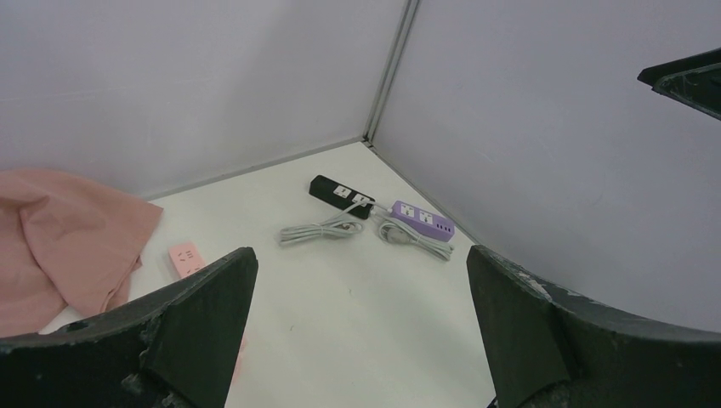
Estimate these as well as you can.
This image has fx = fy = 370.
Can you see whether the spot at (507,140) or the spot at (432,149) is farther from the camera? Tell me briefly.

Probably the spot at (432,149).

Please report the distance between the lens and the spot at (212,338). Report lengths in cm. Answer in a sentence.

It's 10.5cm away.

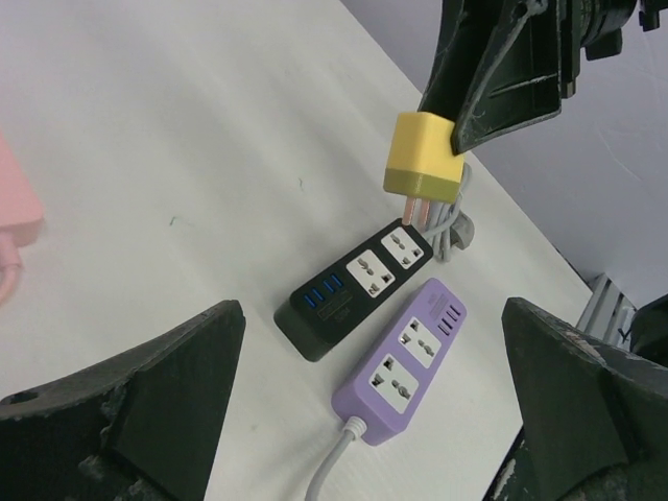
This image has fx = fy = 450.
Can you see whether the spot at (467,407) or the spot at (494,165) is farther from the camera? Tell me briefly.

Probably the spot at (494,165).

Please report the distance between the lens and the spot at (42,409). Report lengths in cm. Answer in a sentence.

It's 6.9cm away.

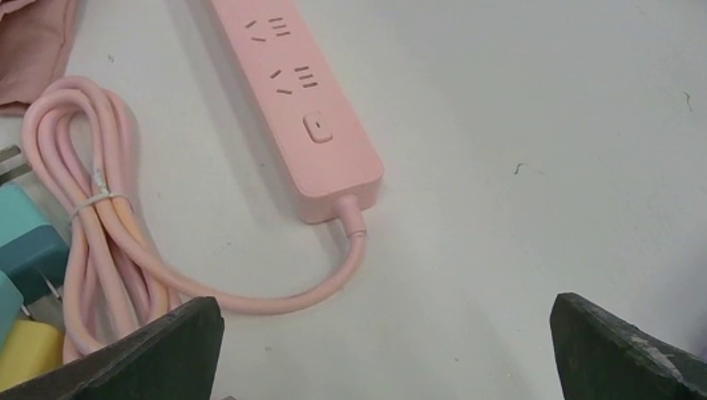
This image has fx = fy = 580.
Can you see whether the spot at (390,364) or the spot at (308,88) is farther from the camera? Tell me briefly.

Probably the spot at (308,88).

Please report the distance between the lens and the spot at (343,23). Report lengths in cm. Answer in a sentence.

It's 37.9cm away.

